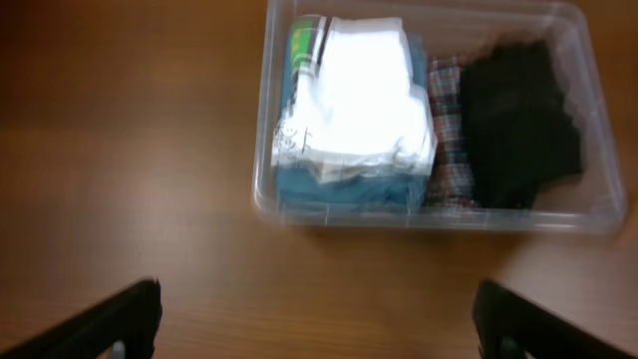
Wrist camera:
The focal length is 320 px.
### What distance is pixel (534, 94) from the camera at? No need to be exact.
14 in.

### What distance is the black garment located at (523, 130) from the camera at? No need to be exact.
13 in.

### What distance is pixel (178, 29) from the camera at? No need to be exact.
20 in.

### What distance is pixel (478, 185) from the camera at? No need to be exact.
14 in.

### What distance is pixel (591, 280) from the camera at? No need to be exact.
17 in.

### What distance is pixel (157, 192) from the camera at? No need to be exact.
17 in.

